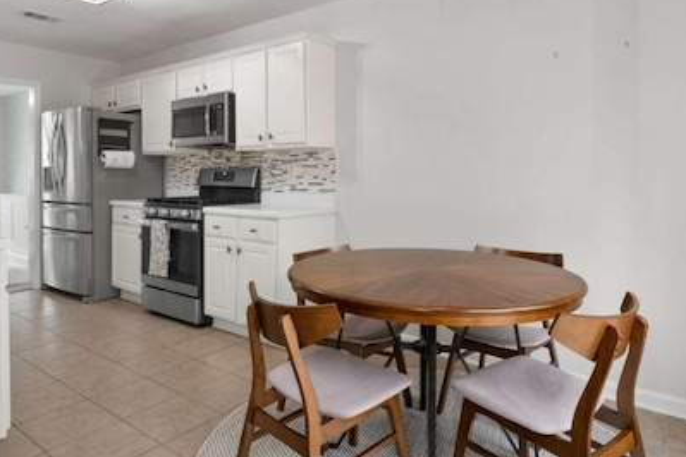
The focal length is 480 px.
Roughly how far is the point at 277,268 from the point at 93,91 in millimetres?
3304

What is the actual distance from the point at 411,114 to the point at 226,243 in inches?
64.6

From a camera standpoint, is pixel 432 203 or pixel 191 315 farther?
pixel 191 315

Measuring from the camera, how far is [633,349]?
4.90 feet

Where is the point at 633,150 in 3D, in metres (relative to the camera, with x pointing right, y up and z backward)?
(1.47, 0.41, -2.51)

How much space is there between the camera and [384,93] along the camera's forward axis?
331 centimetres

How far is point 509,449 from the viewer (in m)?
2.22

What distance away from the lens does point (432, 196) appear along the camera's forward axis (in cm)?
318

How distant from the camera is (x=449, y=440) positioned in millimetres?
2273

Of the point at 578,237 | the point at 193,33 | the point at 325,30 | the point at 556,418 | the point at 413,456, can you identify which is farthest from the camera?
the point at 193,33

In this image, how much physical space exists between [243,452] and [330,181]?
7.31 feet

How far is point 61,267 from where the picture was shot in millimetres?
4573

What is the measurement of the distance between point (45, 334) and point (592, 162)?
3.82 m

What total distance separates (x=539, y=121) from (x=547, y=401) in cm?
170

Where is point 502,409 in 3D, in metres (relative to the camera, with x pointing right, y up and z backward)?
(0.48, -0.54, -1.56)

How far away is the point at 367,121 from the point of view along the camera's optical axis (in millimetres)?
3415

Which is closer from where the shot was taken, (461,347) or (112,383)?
(461,347)

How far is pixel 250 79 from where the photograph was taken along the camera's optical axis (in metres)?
3.61

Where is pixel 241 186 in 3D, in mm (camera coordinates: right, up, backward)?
(-894, 381, -4117)

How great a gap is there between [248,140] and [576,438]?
2.94 m

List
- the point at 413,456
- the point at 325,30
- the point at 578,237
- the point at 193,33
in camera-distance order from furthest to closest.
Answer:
1. the point at 193,33
2. the point at 325,30
3. the point at 578,237
4. the point at 413,456

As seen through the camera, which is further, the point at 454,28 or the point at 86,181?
the point at 86,181

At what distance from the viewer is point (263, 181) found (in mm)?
4082
